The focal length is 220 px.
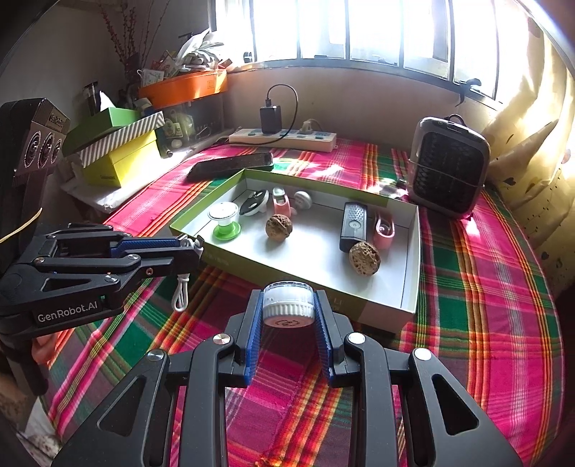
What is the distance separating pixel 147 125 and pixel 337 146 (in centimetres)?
44.7

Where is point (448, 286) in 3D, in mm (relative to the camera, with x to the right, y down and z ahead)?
(171, 47, 183)

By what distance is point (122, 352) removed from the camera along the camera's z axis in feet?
0.475

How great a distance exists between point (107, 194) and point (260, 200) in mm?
415

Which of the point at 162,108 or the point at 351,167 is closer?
the point at 351,167

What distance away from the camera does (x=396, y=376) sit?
0.062m

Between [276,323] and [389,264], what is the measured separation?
15.1 cm

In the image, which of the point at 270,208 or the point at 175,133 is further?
the point at 175,133

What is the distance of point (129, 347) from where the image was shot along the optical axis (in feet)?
0.491

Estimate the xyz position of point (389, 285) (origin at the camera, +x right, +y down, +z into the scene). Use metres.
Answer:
(0.097, 0.042, 0.190)

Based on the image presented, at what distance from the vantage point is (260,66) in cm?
50.7

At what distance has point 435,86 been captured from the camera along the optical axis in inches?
13.69

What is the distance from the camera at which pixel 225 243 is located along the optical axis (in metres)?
0.242

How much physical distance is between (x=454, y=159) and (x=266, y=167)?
0.984 feet

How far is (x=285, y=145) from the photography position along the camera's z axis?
46.3 centimetres

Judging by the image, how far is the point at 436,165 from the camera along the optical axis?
0.235 meters

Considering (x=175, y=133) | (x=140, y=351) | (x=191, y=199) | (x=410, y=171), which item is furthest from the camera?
(x=175, y=133)

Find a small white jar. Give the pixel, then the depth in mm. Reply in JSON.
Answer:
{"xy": [288, 304], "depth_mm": 103}
